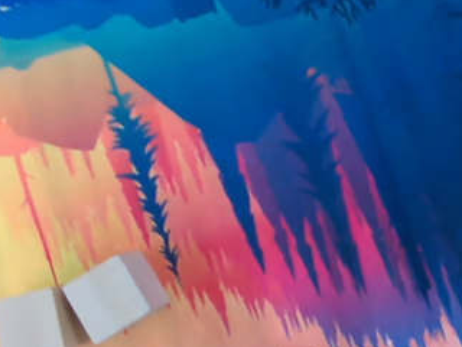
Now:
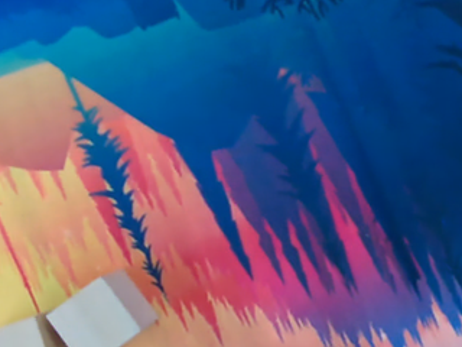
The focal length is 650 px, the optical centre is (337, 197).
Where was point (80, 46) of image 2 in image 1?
[119, 34]
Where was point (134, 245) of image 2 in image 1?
[154, 228]
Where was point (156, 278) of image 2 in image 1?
[172, 263]
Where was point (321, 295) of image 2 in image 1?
[330, 295]
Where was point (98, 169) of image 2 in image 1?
[127, 153]
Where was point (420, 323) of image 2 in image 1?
[428, 333]
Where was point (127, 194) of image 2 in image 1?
[152, 179]
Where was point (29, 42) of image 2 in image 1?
[72, 26]
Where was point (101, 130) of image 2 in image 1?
[133, 115]
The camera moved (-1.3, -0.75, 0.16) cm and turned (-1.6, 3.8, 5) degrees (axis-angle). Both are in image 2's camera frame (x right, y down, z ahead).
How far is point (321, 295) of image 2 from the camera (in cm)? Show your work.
Match in image 1: (330, 295)
Lens distortion: small
With the camera's turn undone = (330, 295) rotated by (1.6, -3.8, -5) degrees = (295, 279)
Shift in x = 295 - 321 = -26 px
Pixels from centre = 295 - 337 = -42 px
Depth = (focal length * move right - pixels from centre * move ahead) / shift = (650 * (-1.3) - (-42) * 0.16) / (-26) = (-845 - (-6.72)) / (-26) = -838.28 / (-26) = 32.2 cm
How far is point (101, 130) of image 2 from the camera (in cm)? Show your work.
Match in image 1: (133, 115)
Lens distortion: small
With the camera's turn undone = (133, 115) rotated by (1.6, -3.8, -5) degrees = (76, 115)
Shift in x = 76 - 101 = -25 px
Pixels from centre = 76 - 337 = -261 px
Depth = (focal length * move right - pixels from centre * move ahead) / shift = (650 * (-1.3) - (-261) * 0.16) / (-25) = (-845 - (-41.76)) / (-25) = -803.24 / (-25) = 32.1 cm
